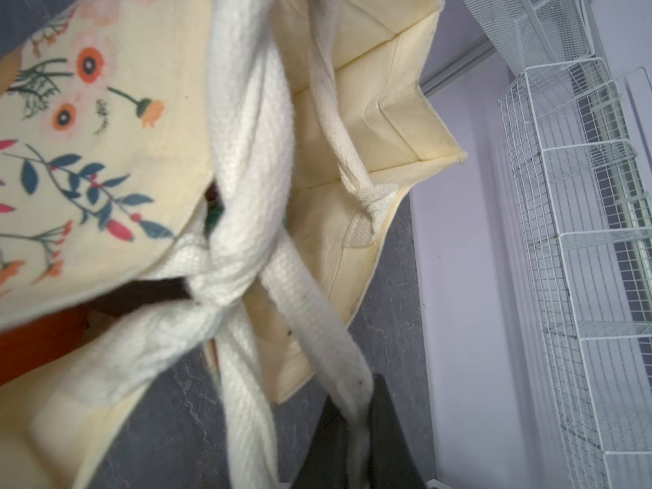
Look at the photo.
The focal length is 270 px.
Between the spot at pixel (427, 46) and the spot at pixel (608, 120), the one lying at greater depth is the spot at pixel (608, 120).
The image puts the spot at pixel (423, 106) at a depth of 15.7 cm.
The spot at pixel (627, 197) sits 35.1 cm from the camera.
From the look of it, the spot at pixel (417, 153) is 17.0 cm from the camera.
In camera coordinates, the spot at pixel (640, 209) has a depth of 34.1 cm.
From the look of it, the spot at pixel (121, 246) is 9.5 cm from the camera.
